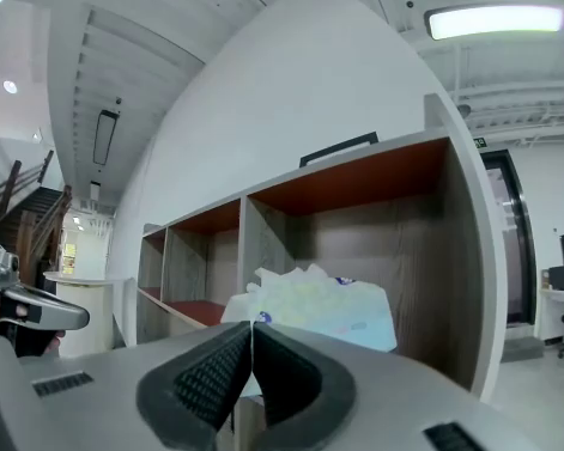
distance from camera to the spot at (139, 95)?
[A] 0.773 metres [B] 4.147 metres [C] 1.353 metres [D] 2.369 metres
[C] 1.353 metres
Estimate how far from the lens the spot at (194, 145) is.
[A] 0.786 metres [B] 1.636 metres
[A] 0.786 metres
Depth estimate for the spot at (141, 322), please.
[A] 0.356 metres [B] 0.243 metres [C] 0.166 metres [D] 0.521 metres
[D] 0.521 metres
